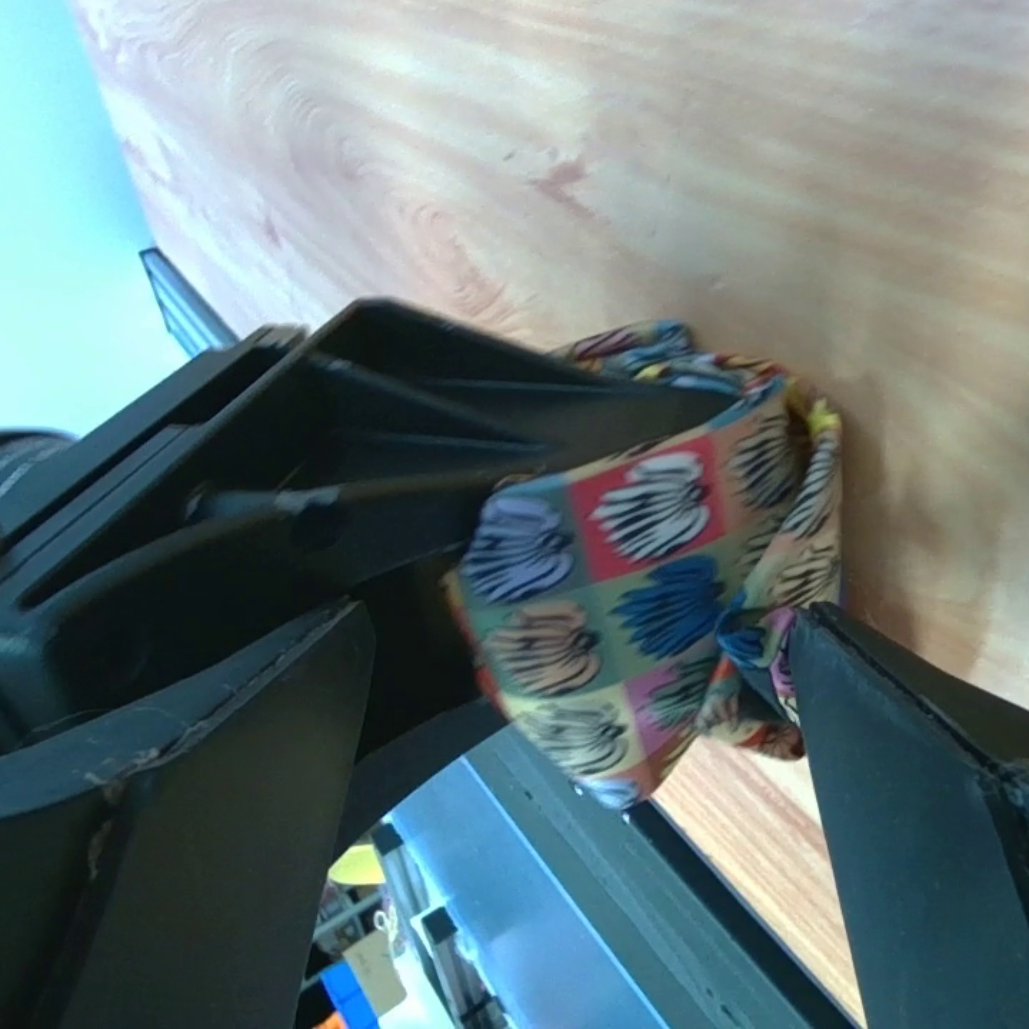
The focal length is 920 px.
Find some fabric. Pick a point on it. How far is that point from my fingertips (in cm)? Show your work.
Where the fingertips would meet: pixel (573, 618), depth ≈ 14.9 cm
Fabric: pixel (649, 555), depth ≈ 14.8 cm
Forward = object depth - fingertip depth = 14.8 - 14.9 = -0.1 cm
Right of the fingertips ≈ 1.2 cm
Down from the fingertips ≈ -1.0 cm
Straight-line distance = sqrt(forward^2 + right^2 + down^2) = sqrt((-0.1)^2 + 1.2^2 + (-1.0)^2) = 1.6 cm
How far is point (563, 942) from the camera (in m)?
0.485
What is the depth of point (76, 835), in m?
0.068
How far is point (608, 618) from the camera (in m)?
0.151
